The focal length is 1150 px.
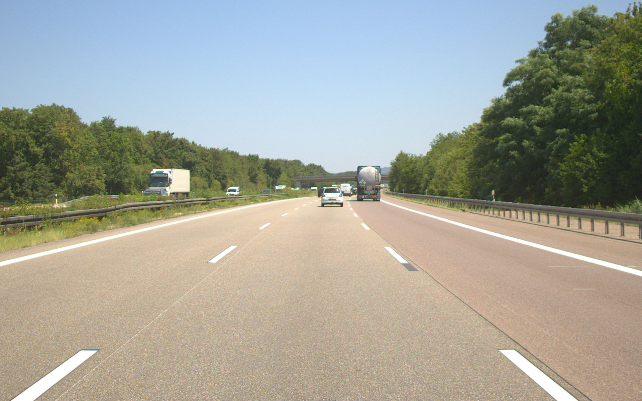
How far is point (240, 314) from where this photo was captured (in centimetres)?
1360

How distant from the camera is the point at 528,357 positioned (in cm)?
1030

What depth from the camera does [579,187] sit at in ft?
218

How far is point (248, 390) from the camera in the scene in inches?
343

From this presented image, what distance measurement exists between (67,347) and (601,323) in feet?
19.6

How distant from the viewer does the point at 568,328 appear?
12.5 m

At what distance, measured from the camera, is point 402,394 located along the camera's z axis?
27.8 ft

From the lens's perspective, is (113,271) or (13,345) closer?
(13,345)

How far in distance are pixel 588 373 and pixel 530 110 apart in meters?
70.4

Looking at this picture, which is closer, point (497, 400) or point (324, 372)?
point (497, 400)

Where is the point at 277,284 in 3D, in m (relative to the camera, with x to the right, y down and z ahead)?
(-0.64, 1.36, 17.80)

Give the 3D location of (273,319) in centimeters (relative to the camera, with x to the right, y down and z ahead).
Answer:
(-52, 141, 1315)

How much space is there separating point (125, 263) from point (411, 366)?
1352cm

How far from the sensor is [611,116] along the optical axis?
69.5m

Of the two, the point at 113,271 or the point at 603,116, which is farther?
the point at 603,116

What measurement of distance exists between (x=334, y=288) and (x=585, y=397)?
882 cm

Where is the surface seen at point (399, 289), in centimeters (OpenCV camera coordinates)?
(120, 138, 1704)

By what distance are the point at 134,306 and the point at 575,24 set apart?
2750 inches

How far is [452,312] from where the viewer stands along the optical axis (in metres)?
14.0

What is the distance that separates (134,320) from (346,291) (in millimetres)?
4559

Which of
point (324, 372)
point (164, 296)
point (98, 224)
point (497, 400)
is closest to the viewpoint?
point (497, 400)

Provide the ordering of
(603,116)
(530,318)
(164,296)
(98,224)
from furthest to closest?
(603,116) > (98,224) > (164,296) > (530,318)

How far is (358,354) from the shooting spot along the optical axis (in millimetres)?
10429
